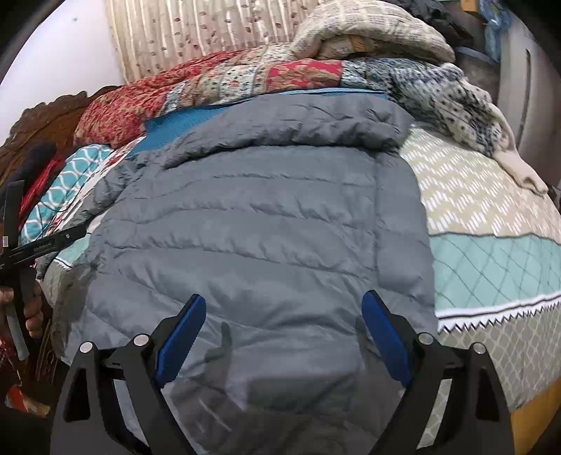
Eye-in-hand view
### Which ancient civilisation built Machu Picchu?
The Inca

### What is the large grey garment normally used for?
Wearing on the upper body

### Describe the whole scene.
A dark grey garment is spread out on a bed covered with a patterned sheet in cream and pale green. Folded quilts and blankets, some with red patterns, are piled behind it in front of a light patterned curtain. Black gripper fingers reach in from the bottom, and a hand is holding a black device at the left edge.

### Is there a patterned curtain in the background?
Yes, there is.

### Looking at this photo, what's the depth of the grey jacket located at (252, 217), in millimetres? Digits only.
198

